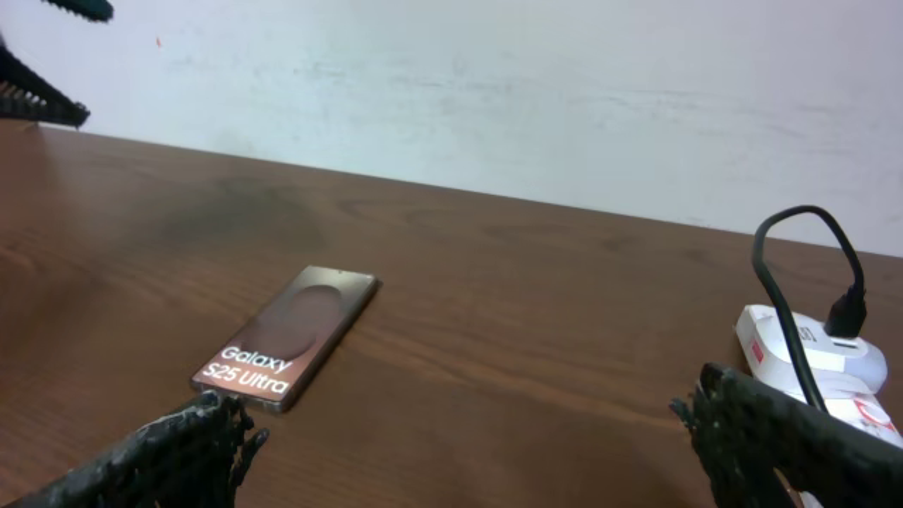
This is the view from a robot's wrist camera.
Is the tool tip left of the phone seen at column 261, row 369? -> Nope
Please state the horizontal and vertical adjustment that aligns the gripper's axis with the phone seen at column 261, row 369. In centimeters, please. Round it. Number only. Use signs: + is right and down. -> (-13, 14)
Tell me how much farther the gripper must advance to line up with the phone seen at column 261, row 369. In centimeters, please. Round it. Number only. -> 19
